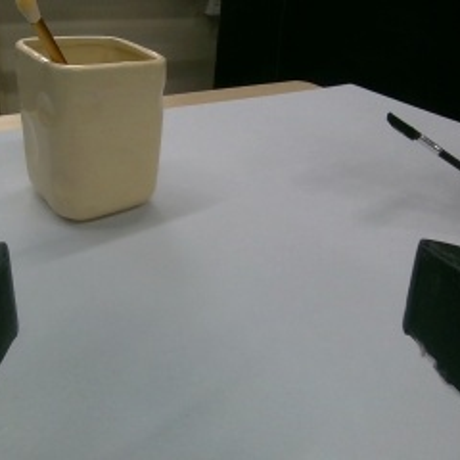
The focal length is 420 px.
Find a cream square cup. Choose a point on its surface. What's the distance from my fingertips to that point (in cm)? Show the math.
Where the fingertips would meet: pixel (205, 257), depth ≈ 11.4 cm
Cream square cup: pixel (91, 100), depth ≈ 24.7 cm
Ahead = object depth − fingertip depth = 24.7 − 11.4 = 13.3 cm
Right of the fingertips ≈ -5.6 cm
Down from the fingertips ≈ -8.5 cm
Straight-line distance = √(ahead² + right² + down²) = √(13.3² + (-5.6)² + (-8.5)²) = 16.7 cm
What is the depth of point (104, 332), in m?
0.22
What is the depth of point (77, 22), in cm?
147.4
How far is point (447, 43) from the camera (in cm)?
103.6
